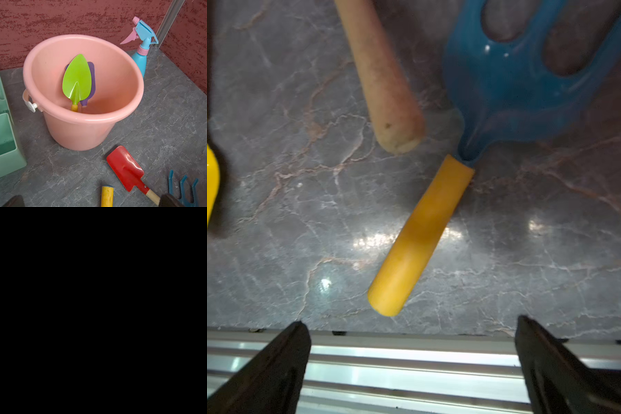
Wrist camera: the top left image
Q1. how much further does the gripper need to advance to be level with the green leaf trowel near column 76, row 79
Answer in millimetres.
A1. 293

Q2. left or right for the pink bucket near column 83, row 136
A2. left

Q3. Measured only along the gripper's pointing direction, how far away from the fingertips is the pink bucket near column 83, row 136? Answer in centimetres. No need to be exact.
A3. 17

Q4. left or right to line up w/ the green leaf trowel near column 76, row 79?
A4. left

